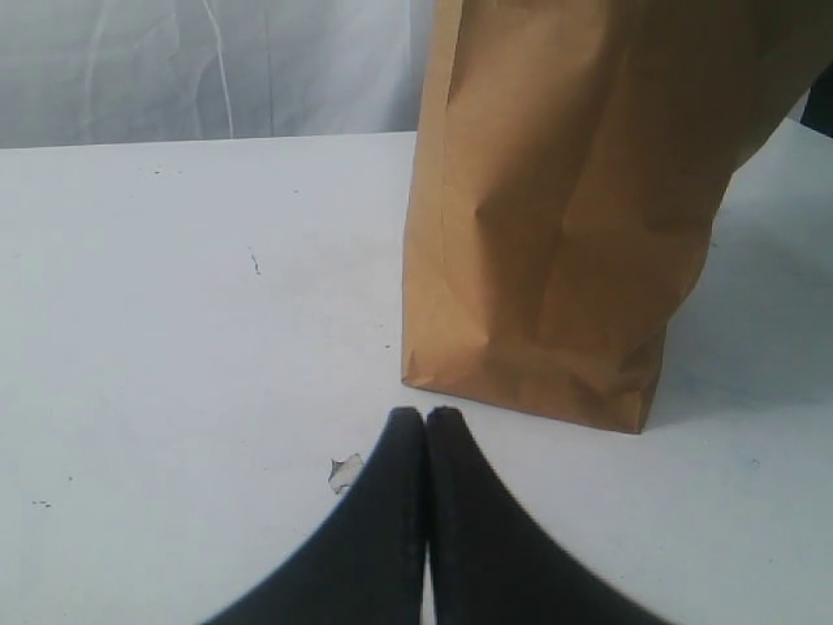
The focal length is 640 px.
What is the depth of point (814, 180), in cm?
76.5
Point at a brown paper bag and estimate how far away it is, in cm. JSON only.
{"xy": [588, 126], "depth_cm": 26.5}
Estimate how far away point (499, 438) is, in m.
0.35
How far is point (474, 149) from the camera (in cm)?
27.9
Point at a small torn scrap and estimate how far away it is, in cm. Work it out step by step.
Position in the image: (345, 472)
Edge pixels: (329, 483), (358, 455)
Apparent size = √((358 − 329)² + (483 − 455)²) = 40 px
Actual size ≈ 2.1 cm
Depth = focal length × actual size ÷ apparent size = 640 × 2.1 ÷ 40 = 33.6 cm
